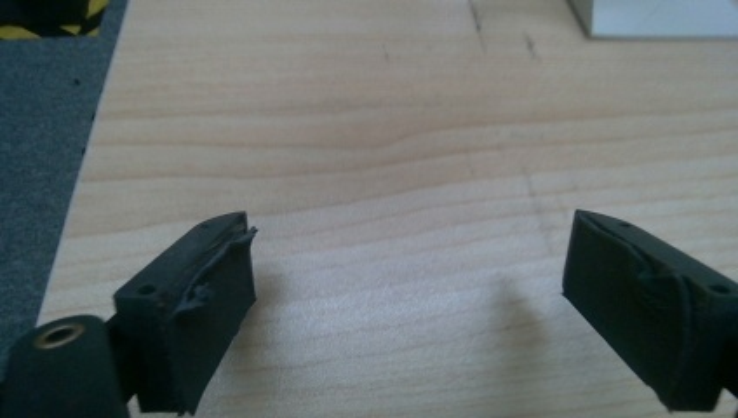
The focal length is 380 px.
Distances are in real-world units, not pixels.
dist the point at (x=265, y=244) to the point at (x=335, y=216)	22 mm
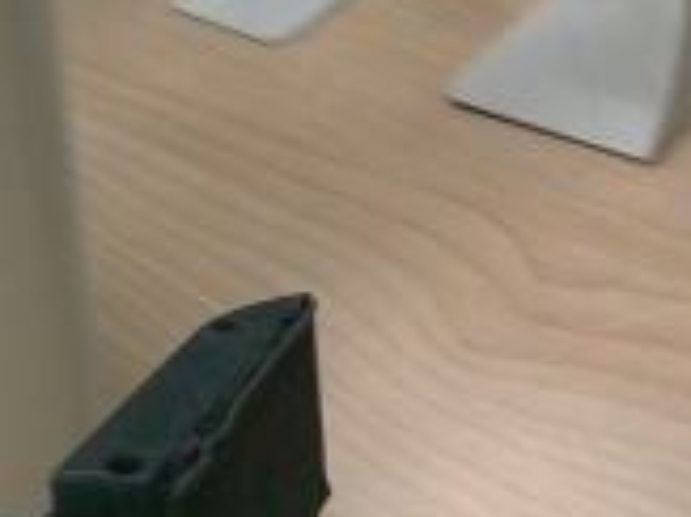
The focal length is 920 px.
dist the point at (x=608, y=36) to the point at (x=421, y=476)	155 mm
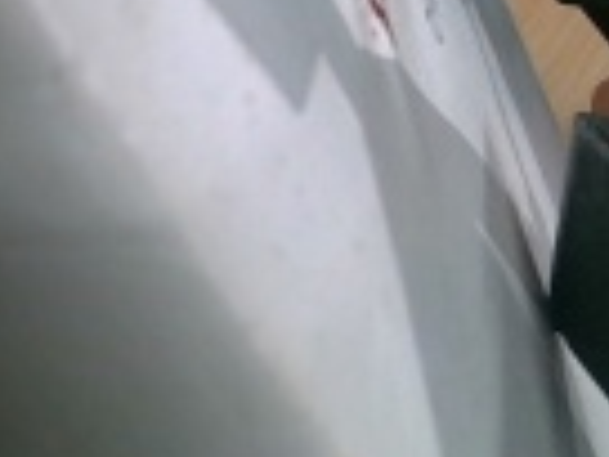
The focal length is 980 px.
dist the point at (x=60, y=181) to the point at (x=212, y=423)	16 mm
